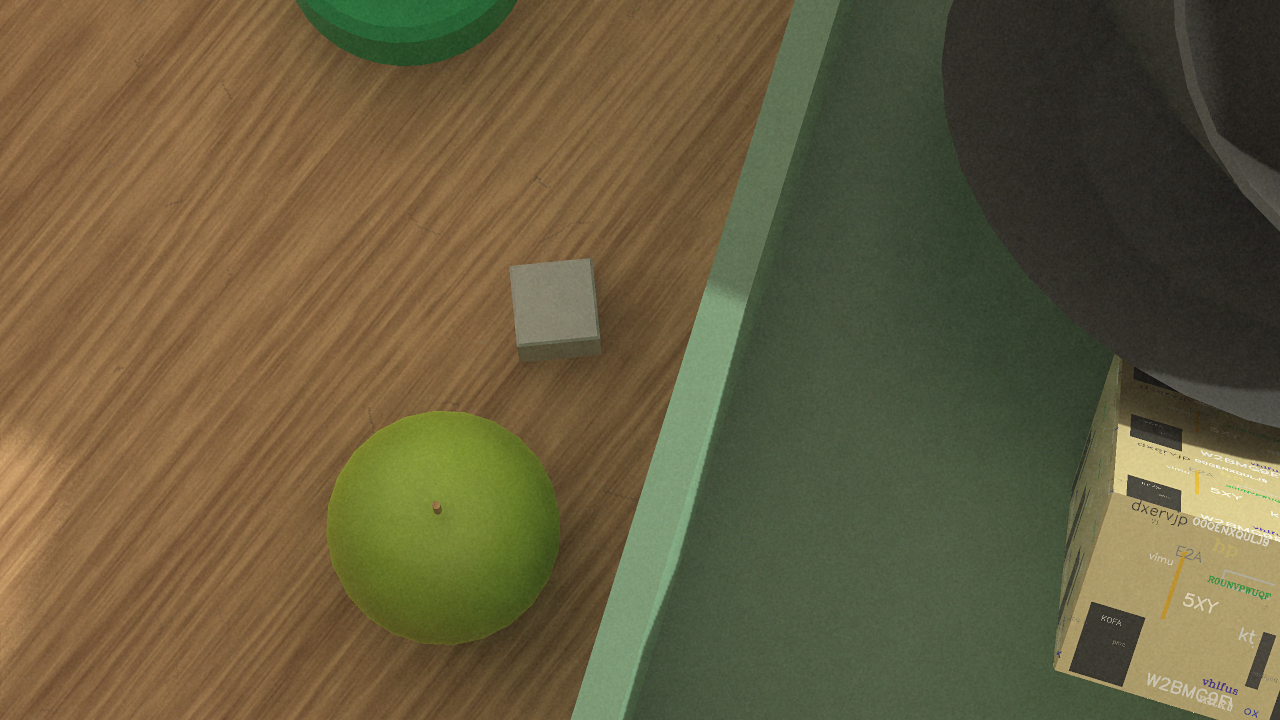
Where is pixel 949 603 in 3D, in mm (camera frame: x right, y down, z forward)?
(100, 78, 1180)

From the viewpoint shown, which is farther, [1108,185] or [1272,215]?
[1108,185]

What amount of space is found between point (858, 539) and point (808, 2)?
18.7cm

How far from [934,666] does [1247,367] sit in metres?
0.16

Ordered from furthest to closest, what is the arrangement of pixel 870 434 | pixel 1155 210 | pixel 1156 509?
pixel 870 434
pixel 1155 210
pixel 1156 509

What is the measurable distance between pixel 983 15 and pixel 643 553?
20.5 cm

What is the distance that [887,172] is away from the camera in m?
1.21

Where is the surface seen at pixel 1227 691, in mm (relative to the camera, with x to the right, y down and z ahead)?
(165, 93, 1028)

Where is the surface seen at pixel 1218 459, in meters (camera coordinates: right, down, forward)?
(0.169, 0.029, 1.069)

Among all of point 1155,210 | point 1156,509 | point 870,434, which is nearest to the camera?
point 1156,509

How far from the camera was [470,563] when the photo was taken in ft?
3.68

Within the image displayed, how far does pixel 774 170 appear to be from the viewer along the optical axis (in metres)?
1.09

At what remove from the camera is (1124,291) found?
3.577ft

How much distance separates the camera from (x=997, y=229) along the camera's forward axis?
42.66 inches

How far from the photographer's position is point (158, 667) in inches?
46.44

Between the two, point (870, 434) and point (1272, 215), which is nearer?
point (1272, 215)

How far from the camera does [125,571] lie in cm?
118.6

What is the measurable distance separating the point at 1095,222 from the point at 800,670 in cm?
17.9

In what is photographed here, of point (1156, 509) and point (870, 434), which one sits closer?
point (1156, 509)

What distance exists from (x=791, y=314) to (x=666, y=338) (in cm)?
4.2

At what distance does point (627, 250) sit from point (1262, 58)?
22.0 centimetres

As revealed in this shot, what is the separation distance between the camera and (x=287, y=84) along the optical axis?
1218 millimetres

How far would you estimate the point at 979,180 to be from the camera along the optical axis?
3.586 feet
